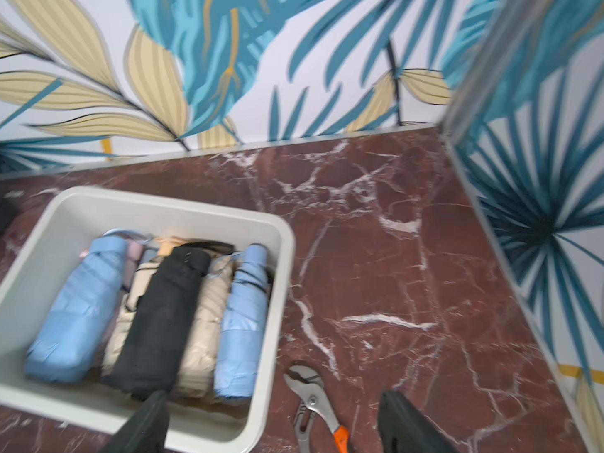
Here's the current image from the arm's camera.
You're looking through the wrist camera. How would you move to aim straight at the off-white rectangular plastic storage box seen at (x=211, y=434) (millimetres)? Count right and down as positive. [-56, 156]
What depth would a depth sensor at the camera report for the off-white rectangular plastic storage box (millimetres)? 241
